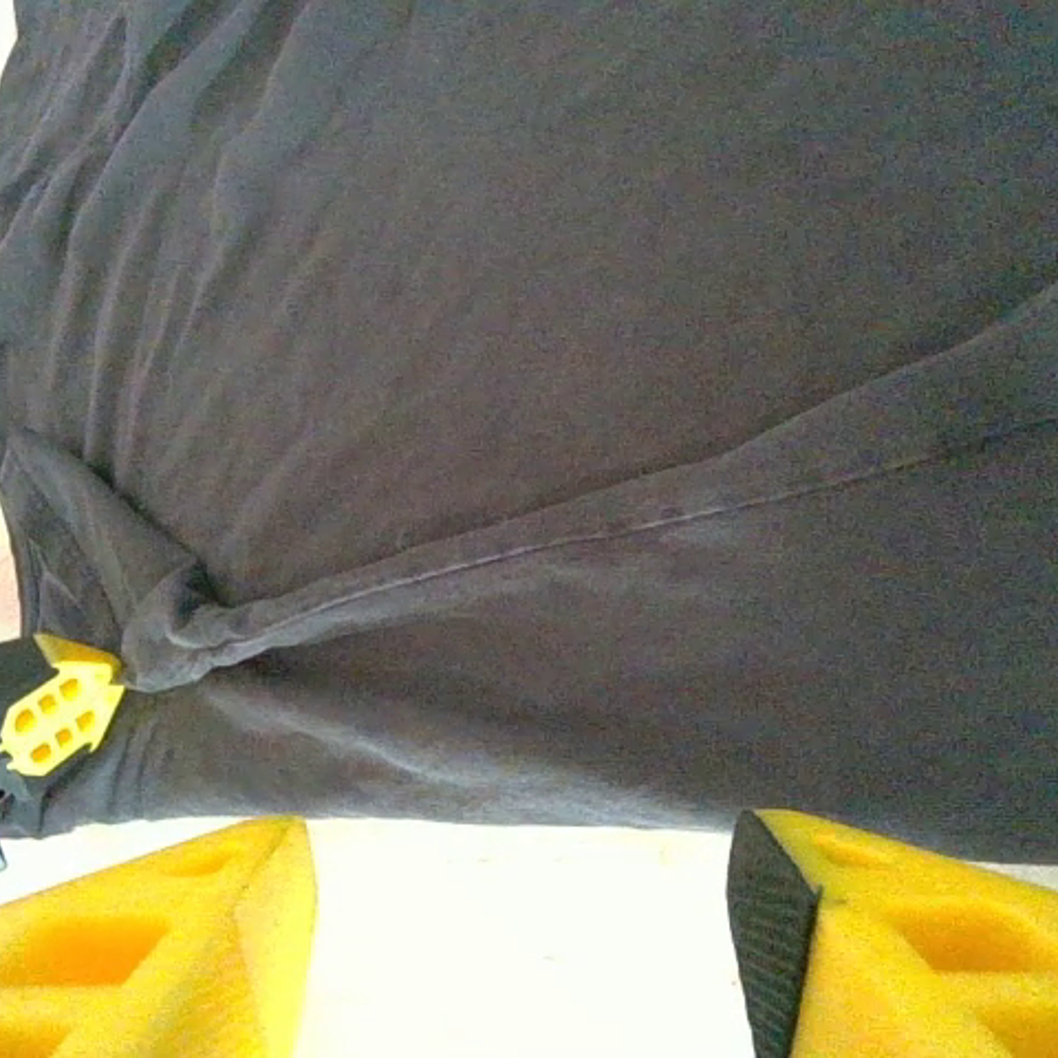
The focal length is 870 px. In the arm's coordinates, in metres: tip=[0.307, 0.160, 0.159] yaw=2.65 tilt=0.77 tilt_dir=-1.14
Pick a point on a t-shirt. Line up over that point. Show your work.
T-shirt: pixel (585, 331)
Going straight down, the gripper lands at: (893, 662)
Error right in the picture ≈ -0.086 m
Error up in the picture ≈ 0.091 m
Picture right, in the arm's axes = (cos(yaw), sin(yaw)) = (cos(2.65), sin(2.65)) = (-0.882, 0.472)
Picture up, in the arm's axes = (-sin(yaw), cos(yaw)) = (-0.472, -0.882)
Move = error right · picture right + error up · picture up = -0.086 · (-0.882, 0.472) + 0.091 · (-0.472, -0.882) = (0.033, -0.121) m
New position = tip + move = (0.307, 0.160) + (0.033, -0.121) = (0.340, 0.039) m
Length of the move = √(0.033² + (-0.121)²) = 0.125 m
Lined up already (within 0.02 m)? 0.125 ≥ 0.02, so no
